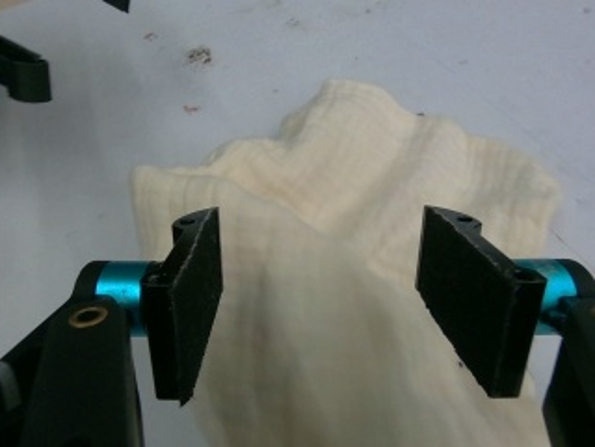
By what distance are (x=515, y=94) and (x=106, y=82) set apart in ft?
0.85

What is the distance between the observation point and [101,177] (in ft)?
0.72

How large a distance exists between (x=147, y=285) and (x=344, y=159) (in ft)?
0.48

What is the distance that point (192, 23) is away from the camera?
0.30m

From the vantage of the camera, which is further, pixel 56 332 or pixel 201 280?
pixel 201 280

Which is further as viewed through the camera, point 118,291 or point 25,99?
point 25,99

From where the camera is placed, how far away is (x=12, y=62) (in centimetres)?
15.0

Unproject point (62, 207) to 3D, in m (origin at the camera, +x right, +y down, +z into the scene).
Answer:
(-0.126, -0.008, 0.210)

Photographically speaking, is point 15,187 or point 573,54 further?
point 573,54

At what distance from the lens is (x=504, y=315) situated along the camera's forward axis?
0.229 ft

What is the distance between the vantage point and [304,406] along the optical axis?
0.419ft

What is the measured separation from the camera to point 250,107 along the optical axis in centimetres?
24.5

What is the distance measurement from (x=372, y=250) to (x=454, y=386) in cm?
5.9

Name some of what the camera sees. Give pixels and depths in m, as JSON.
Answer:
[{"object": "cloth", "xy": [350, 280], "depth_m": 0.137}]

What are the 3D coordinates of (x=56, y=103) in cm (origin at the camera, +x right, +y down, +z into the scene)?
(-16.1, -8.0, 26.1)

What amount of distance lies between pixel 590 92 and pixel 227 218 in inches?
8.65

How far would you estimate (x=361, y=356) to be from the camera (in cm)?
13.6

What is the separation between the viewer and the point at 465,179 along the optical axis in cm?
20.1
